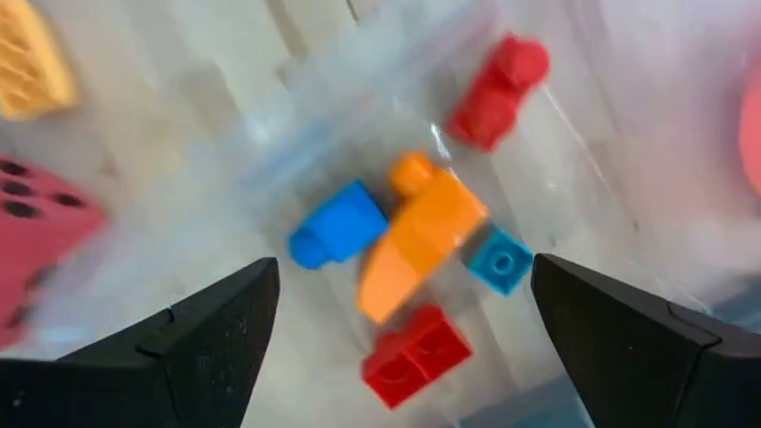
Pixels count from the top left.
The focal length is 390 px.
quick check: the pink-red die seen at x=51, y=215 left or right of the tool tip left
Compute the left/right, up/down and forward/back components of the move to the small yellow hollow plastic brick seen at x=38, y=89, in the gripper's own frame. 19.9 cm left / 4.4 cm up / 12.6 cm forward
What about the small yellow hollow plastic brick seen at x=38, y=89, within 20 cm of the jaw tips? no
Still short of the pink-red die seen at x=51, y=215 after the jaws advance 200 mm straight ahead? no
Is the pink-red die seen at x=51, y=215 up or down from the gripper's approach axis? down
